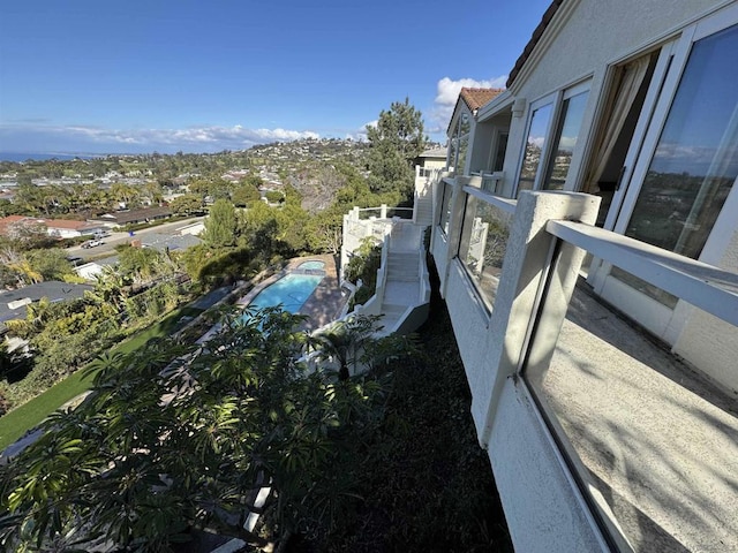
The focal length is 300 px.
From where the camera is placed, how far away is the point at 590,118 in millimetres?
3867

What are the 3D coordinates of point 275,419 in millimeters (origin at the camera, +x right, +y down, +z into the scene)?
(-1064, 1625, 3379)

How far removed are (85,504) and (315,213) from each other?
92.5 ft

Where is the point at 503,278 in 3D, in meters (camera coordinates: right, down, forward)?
(0.96, 0.01, 2.13)

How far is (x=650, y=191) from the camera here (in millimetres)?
3004

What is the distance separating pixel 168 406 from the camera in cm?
305

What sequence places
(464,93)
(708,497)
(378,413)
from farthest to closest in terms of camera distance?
1. (464,93)
2. (378,413)
3. (708,497)

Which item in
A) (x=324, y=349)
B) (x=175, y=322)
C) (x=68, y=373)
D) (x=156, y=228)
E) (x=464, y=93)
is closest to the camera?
(x=324, y=349)

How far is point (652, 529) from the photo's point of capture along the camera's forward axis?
54.1 inches

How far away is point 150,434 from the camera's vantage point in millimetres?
2648

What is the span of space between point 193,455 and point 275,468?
0.82m

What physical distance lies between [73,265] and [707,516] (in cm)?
4683

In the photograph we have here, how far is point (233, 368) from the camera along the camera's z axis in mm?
3215

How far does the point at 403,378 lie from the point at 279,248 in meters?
23.7

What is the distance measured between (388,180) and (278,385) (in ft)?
92.4

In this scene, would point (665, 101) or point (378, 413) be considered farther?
point (378, 413)

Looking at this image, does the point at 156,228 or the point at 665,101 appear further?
the point at 156,228

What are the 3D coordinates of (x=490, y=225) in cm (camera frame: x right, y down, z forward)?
(126, -53, 310)

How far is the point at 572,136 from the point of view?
4.38 meters

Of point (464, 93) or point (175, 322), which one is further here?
point (175, 322)

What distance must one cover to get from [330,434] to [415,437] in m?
2.62

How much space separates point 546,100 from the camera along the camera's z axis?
5.13 metres

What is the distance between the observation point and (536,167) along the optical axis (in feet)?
17.7
